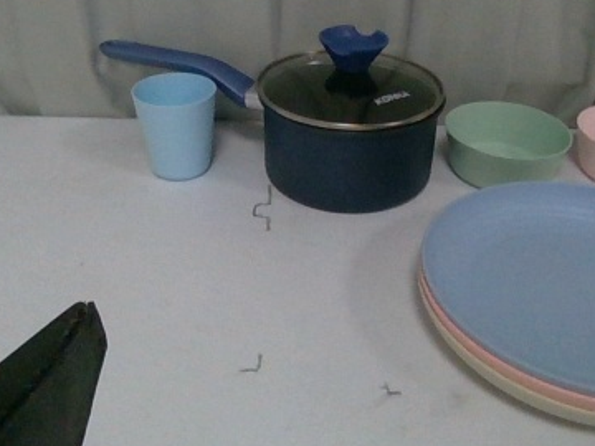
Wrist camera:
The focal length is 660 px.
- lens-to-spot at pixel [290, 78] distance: 0.586 meters
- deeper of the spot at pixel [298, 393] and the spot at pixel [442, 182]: The spot at pixel [442, 182]
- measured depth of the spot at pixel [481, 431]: 0.395 meters
